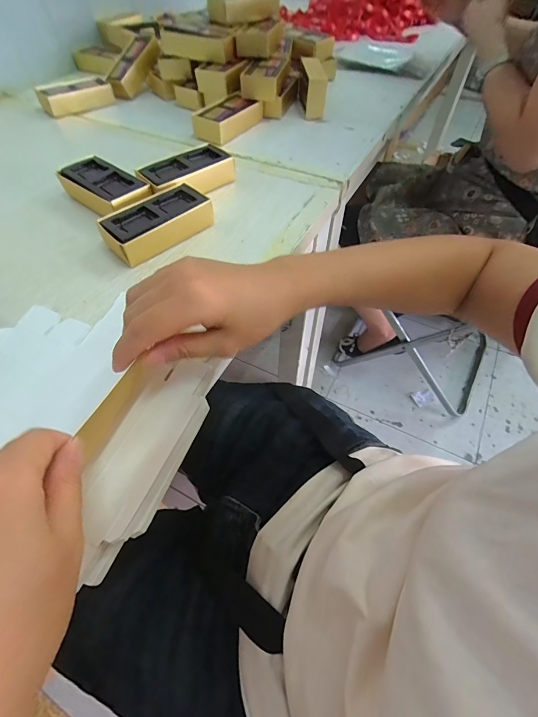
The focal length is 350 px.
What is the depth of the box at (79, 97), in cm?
62.1
